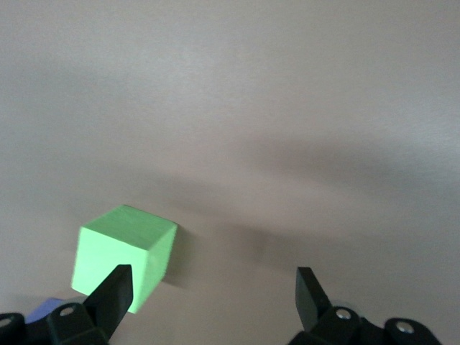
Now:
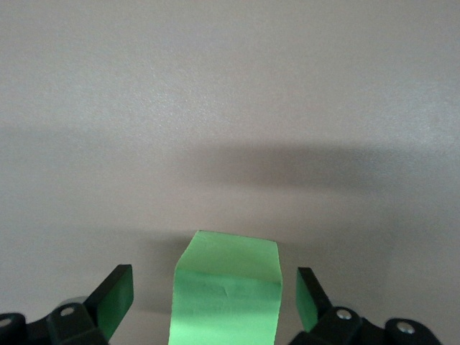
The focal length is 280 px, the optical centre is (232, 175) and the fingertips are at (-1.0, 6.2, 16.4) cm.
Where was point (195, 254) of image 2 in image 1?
[104, 220]
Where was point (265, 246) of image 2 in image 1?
[163, 226]
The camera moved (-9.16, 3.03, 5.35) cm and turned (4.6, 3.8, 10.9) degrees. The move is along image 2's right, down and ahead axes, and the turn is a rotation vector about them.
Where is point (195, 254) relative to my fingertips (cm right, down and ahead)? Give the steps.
Same point in image 1: (104, 220)
Lens distortion: small
Corrected for the turn = (104, 220) rotated by (-4.6, -3.8, -10.9) degrees = (92, 272)
Parallax in x = 92 - 195 = -103 px
Pixels from centre = 92 - 232 = -140 px
Depth = (focal length * move right - pixels from centre * move ahead) / parallax = (280 * (-9.16) - (-140) * 5.35) / (-103) = (-2564.8 - (-749)) / (-103) = -1815.8 / (-103) = 17.6 cm
Right of the camera = (x - centre x) * depth / focal length = (195 - 232) * 17.6 / 280 = -2.3 cm
Down from the camera = (y - centre y) * depth / focal length = (254 - 175) * 17.6 / 280 = 5.0 cm
From the fingertips = (right, down, depth) - fingertips = (-2.3, 5.0, 17.6) - (-1.0, 6.2, 16.4) = (-1.3, -1.2, 1.2) cm
Between the fingers? maybe
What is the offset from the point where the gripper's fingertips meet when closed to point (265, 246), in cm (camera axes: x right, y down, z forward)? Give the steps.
Same point in image 1: (163, 226)
Lens distortion: small
Corrected for the turn = (163, 226) rotated by (-4.6, -3.8, -10.9) degrees = (155, 265)
Parallax in x = 155 - 265 = -110 px
Pixels from centre = 155 - 232 = -77 px
Depth = (focal length * move right - pixels from centre * move ahead) / parallax = (280 * (-9.16) - (-77) * 5.35) / (-110) = (-2564.8 - (-411.95)) / (-110) = -2152.85 / (-110) = 19.6 cm
Right of the camera = (x - centre x) * depth / focal length = (265 - 232) * 19.6 / 280 = 2.3 cm
Down from the camera = (y - centre y) * depth / focal length = (246 - 175) * 19.6 / 280 = 5.0 cm
From the fingertips = (right, down, depth) - fingertips = (2.3, 5.0, 19.6) - (-1.0, 6.2, 16.4) = (3.3, -1.2, 3.2) cm
Between the fingers? no
